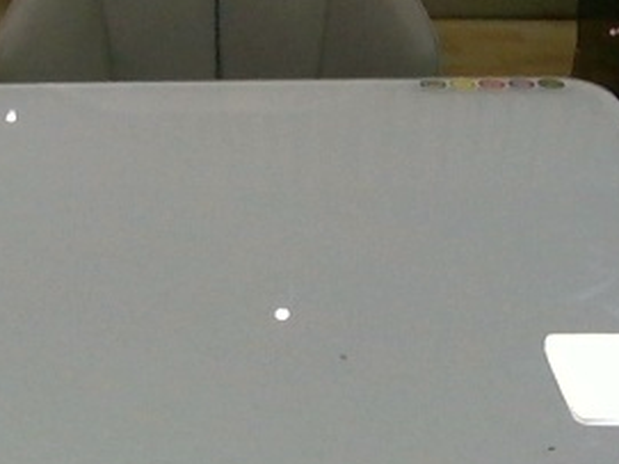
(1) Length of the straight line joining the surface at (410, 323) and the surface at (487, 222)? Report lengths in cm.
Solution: 14.2 cm.
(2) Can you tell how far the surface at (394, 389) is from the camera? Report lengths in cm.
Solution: 51.0 cm.
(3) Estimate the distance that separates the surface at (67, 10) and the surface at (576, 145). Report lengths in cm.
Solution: 52.7 cm.
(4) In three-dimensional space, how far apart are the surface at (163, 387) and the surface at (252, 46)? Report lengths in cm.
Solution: 57.0 cm.
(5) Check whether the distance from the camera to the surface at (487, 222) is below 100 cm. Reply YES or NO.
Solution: YES.
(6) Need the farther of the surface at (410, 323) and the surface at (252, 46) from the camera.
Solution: The surface at (252, 46).
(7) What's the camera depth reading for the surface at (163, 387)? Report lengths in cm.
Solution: 50.0 cm.
